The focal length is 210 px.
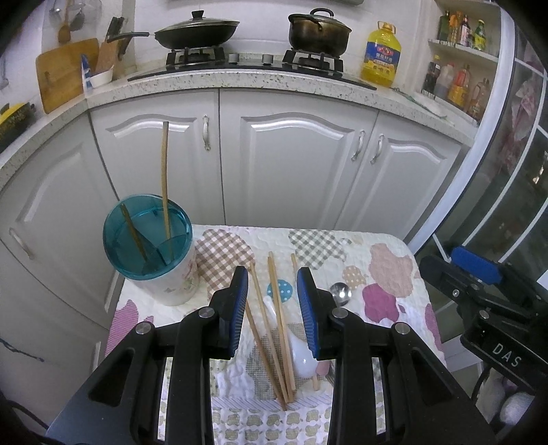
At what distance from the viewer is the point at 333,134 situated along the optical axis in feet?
1.824

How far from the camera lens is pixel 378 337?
6.7 cm

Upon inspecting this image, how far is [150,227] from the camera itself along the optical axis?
27.6cm

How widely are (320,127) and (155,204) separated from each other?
474 millimetres

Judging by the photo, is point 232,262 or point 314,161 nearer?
point 232,262

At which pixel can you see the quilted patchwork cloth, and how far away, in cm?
(387, 264), 38.3 cm

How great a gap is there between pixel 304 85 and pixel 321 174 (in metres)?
0.307

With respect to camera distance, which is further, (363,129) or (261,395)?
(363,129)

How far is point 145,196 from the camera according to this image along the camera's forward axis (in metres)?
0.260

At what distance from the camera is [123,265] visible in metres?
0.217

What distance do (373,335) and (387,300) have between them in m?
0.327

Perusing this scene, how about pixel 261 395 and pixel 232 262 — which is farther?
pixel 232 262

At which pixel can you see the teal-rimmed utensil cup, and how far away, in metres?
[151, 246], 0.275 metres

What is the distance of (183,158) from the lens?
594mm

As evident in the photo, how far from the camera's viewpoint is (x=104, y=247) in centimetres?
19.9

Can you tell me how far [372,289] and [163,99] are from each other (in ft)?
2.186

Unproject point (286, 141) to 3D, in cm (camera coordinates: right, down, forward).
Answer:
(4.4, -23.6, 57.4)

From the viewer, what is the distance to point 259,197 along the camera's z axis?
0.732 metres

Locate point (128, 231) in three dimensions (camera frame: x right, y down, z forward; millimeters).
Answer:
(-202, 11, 252)
